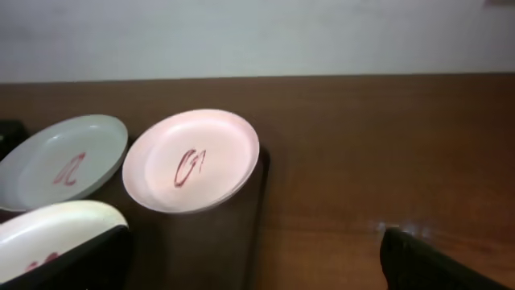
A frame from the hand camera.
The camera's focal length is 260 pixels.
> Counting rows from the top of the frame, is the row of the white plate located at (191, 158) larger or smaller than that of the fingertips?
Smaller.
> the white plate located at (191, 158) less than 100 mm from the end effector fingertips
No.
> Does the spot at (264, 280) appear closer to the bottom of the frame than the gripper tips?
Yes.
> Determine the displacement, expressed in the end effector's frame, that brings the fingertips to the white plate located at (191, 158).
93 mm left, 104 mm down, 262 mm forward.
